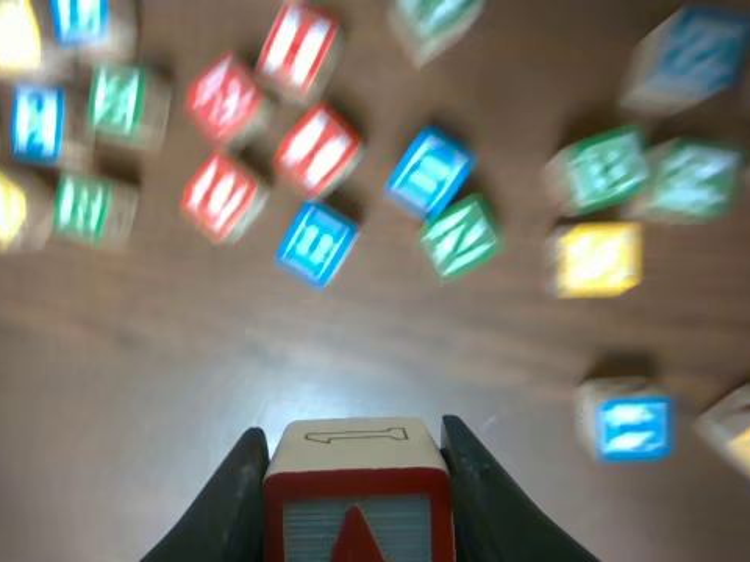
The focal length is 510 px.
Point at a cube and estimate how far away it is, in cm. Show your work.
Pixel: (319, 241)
Edge pixels: (297, 275), (336, 212)
Span in the image = √((336 − 297)² + (275 − 212)²) = 74 px
Physical span ≈ 3.7 cm
Distance = focal length × physical span ÷ span in the image = 510 × 3.7 ÷ 74 = 25.5 cm
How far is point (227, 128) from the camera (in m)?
0.257
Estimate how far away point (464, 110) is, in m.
0.268
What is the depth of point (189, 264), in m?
0.298
